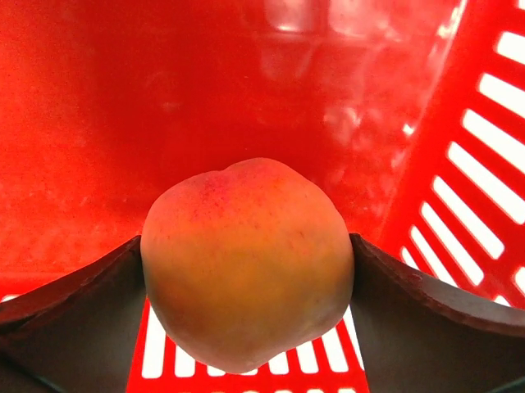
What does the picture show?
A round orange-red fruit is held between two dark gripper fingers over a red plastic crate with slotted sides.
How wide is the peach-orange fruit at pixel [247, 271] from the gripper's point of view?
7cm.
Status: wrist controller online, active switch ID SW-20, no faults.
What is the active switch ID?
SW-20
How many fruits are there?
Just one
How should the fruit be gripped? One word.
Gently
